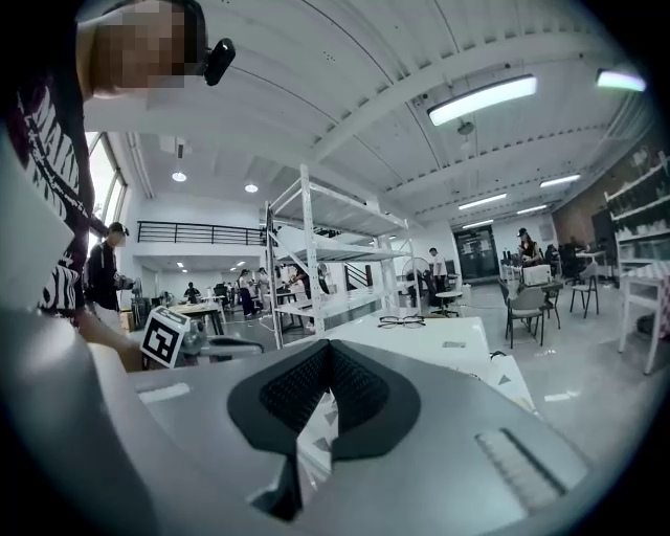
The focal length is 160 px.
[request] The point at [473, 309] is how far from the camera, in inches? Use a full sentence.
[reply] From the viewpoint of this photo, the point at [473, 309] is 112.1 inches away.
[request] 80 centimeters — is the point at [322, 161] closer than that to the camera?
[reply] No
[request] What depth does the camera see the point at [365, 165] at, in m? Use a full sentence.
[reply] The distance between the lens and the point at [365, 165] is 2.275 meters.
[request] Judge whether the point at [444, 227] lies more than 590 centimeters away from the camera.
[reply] No
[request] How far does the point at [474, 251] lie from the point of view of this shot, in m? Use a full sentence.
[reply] Looking through the camera, the point at [474, 251] is about 4.147 meters away.
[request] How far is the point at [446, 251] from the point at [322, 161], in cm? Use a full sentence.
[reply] Between the point at [446, 251] and the point at [322, 161], the distance is 455.3 centimeters.
